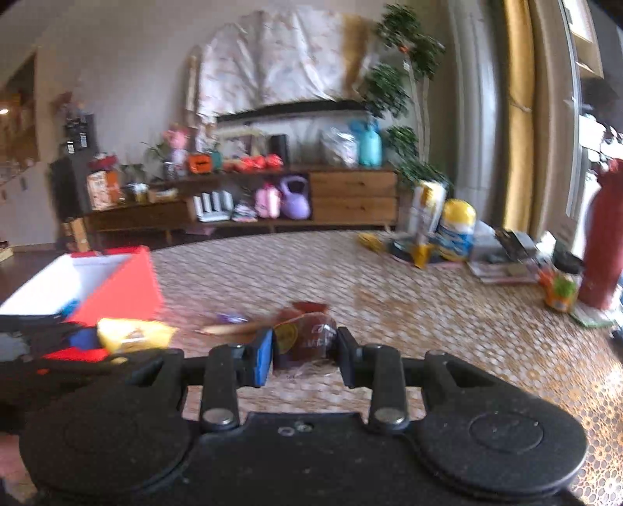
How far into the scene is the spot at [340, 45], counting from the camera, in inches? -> 55 inches
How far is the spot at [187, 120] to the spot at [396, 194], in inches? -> 58 inches
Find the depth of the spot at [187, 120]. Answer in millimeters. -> 1715 millimeters
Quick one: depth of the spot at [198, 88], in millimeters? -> 1594 millimeters
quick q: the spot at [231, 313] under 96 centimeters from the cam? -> yep
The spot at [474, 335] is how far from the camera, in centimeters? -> 33 centimeters
